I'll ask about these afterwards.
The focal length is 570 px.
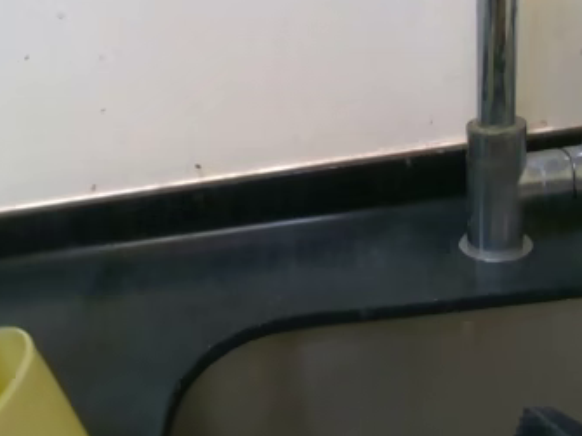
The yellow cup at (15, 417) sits 8.9in from the camera.
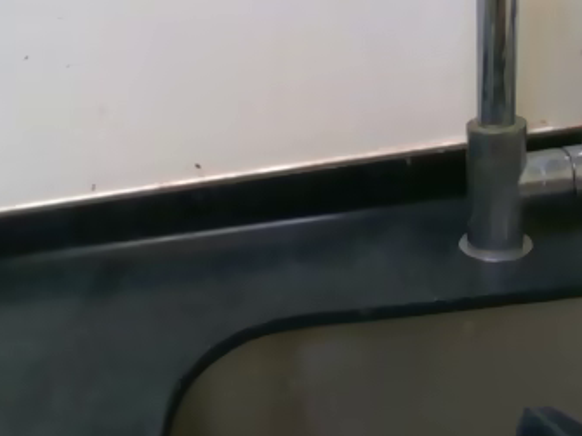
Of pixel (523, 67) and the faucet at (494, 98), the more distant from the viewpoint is pixel (523, 67).
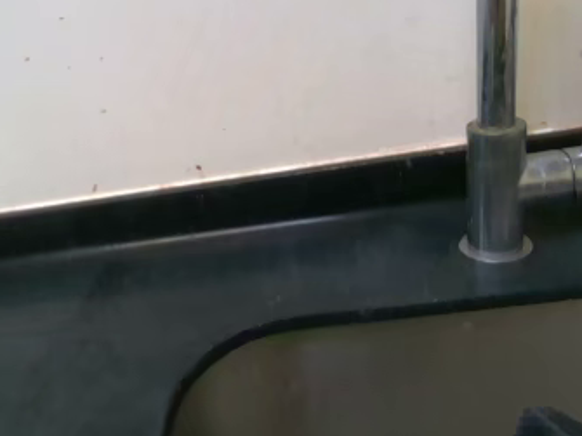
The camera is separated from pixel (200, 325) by 15.6in.
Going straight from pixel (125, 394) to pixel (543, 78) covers 16.1in.
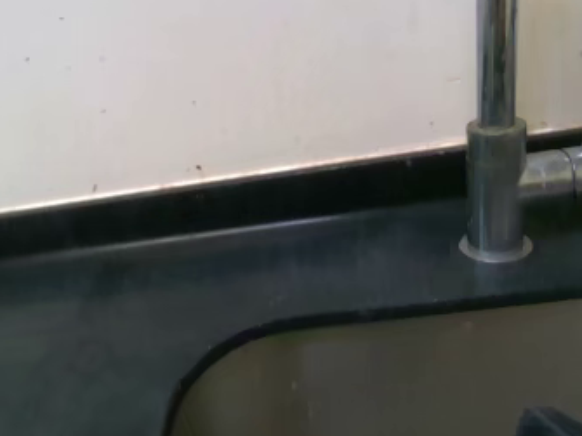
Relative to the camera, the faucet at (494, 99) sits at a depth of 15.1in.
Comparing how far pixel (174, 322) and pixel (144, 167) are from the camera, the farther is pixel (144, 167).
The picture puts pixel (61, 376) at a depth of 14.5in.
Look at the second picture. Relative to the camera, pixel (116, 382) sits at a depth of 13.9in.
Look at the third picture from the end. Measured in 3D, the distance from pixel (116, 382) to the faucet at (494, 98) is 12.0in.
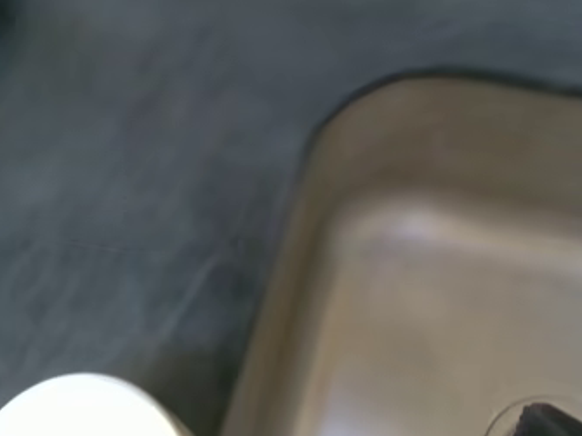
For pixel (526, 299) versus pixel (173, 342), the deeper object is pixel (526, 299).
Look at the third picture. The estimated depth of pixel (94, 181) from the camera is 20.2in.
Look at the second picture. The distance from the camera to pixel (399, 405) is 16.4in.
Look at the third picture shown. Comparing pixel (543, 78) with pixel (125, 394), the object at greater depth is pixel (543, 78).
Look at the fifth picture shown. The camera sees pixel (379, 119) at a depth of 13.6in.
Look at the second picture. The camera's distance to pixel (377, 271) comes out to 16.7in.
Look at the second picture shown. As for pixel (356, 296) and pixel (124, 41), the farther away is pixel (124, 41).
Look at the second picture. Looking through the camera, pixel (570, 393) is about 16.3in away.
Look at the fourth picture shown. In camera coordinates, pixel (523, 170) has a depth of 15.7in.
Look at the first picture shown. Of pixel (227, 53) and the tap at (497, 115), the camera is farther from pixel (227, 53).
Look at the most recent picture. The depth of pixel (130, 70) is 12.8in.
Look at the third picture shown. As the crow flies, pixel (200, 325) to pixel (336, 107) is 8.7in.
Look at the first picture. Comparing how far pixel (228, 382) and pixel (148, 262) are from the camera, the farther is pixel (148, 262).
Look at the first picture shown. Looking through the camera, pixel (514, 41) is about 14.6in away.
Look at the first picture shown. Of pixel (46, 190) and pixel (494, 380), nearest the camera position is pixel (494, 380).
